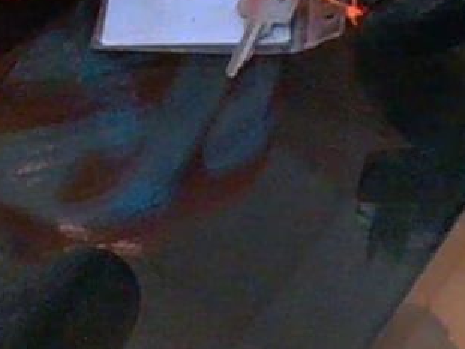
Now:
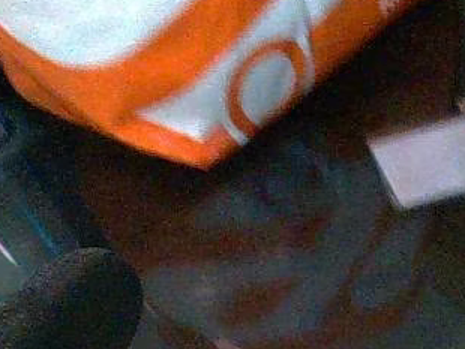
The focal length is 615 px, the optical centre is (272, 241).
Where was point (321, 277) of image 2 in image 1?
[177, 139]
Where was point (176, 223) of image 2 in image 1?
out of view
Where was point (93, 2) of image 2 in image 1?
out of view
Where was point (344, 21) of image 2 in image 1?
out of view
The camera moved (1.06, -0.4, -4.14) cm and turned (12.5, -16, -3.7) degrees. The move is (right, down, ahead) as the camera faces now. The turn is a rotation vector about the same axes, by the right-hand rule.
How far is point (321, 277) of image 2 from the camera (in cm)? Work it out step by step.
In image 1: (177, 139)
Lens distortion: small
With the camera's turn undone = (177, 139) rotated by (-12.5, 16, 3.7) degrees = (353, 275)
Parallax in x = 353 - 321 = 32 px
Pixels from centre = 353 - 272 = 81 px
Depth = (focal length * move right - pixels from centre * move ahead) / parallax = (615 * 1.06 - 81 * (-4.14)) / 32 = (651.9 - (-335.34)) / 32 = 987.24 / 32 = 30.9 cm
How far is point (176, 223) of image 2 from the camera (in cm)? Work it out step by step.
In image 1: out of view, so can't triangulate
Estimated depth ≈ 35.3 cm
